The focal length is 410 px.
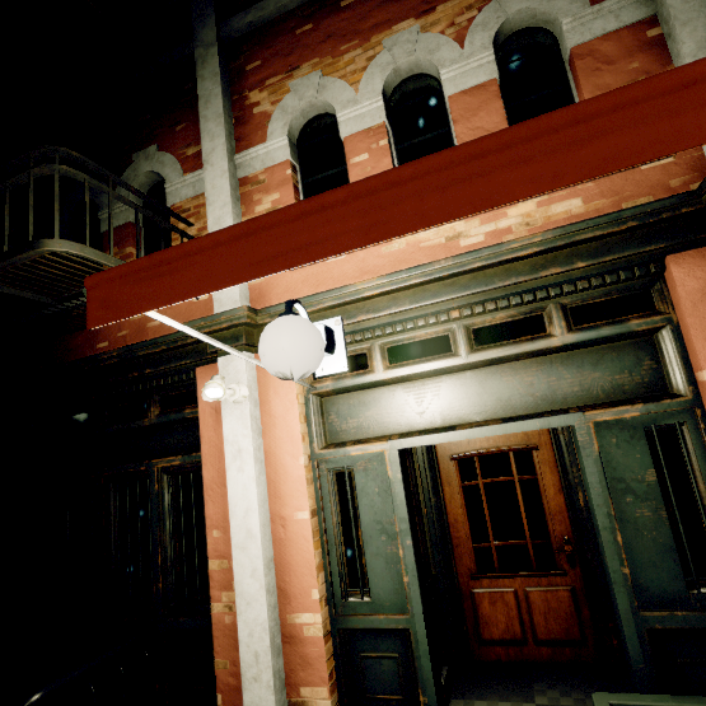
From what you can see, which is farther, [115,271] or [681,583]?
[681,583]

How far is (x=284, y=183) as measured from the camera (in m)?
3.99

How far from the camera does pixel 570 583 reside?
368 cm

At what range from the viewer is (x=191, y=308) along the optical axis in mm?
4183

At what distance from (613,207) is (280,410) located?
3061mm

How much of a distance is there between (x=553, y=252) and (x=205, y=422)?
3.34 metres

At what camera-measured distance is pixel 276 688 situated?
124 inches

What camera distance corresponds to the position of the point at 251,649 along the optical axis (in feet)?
10.6

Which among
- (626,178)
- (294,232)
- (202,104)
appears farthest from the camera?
(202,104)

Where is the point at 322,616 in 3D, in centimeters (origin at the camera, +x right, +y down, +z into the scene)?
(-24, 211, 324)

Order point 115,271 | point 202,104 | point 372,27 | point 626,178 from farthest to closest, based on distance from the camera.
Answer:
point 202,104
point 372,27
point 626,178
point 115,271

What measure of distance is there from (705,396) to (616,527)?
1049 mm

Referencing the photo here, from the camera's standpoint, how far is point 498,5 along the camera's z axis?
3.43 metres

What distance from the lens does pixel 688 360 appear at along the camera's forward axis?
8.79ft

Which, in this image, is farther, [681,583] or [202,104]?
[202,104]

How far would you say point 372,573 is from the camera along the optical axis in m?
3.30

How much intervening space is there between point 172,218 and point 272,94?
1.65 m

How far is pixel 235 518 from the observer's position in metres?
3.45

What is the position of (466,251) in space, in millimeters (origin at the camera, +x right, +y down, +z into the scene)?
(910, -813, 3231)

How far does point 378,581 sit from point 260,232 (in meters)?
2.94

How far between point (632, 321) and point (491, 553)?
8.54 feet

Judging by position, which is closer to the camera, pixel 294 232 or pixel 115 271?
pixel 294 232

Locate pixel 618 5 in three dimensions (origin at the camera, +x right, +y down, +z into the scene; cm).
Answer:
(203, -265, 306)
